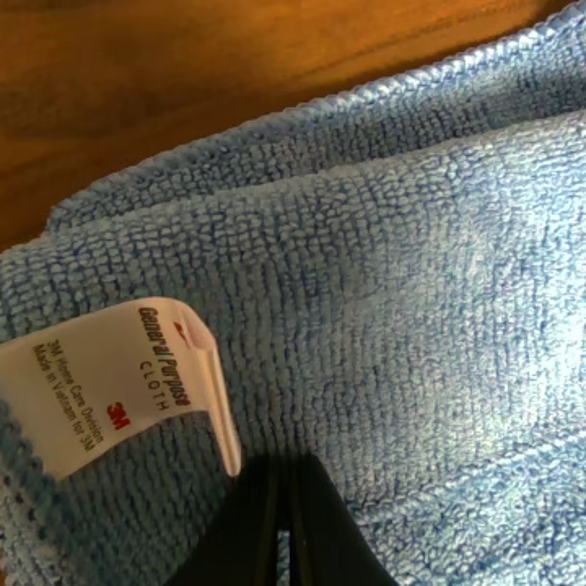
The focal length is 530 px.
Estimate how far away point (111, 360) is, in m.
0.078
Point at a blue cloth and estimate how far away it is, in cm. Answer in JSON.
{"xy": [476, 249], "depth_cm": 8.8}
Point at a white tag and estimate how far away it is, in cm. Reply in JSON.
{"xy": [114, 371], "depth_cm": 7.8}
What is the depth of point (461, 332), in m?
0.090
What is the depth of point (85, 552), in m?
0.083
